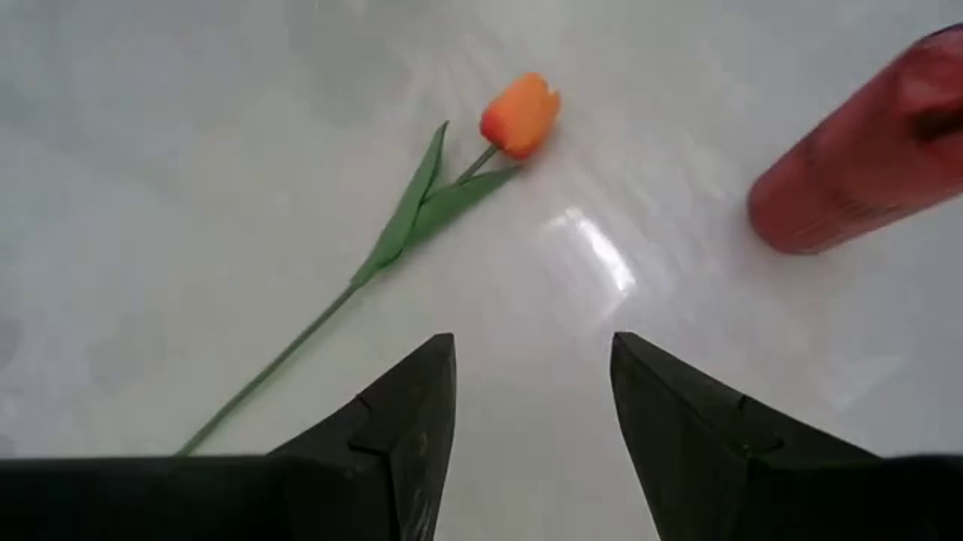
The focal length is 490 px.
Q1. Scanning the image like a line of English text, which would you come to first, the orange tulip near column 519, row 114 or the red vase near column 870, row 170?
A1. The orange tulip.

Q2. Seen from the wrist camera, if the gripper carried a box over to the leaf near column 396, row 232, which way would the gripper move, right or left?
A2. Left.

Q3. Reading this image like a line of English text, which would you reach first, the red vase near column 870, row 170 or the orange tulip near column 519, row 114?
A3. The orange tulip.

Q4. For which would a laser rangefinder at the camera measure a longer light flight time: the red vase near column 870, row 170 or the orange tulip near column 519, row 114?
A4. The orange tulip.

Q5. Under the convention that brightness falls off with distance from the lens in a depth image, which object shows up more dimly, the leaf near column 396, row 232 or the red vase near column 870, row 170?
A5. The leaf.

